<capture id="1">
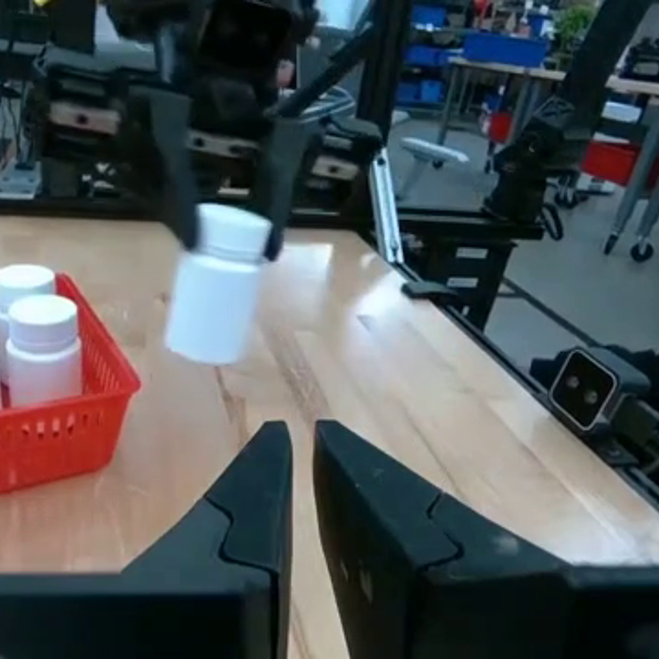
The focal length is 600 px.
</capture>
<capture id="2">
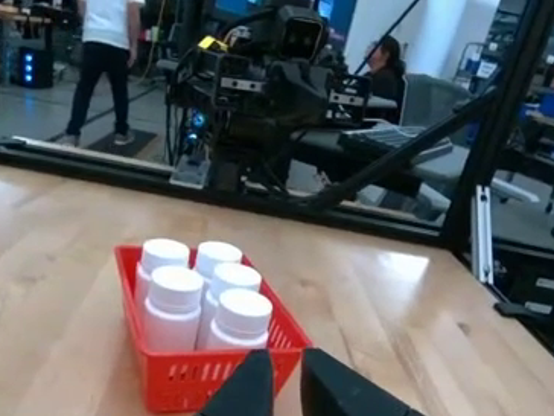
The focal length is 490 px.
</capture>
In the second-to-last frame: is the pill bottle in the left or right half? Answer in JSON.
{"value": "left"}
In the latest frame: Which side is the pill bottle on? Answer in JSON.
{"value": "left"}
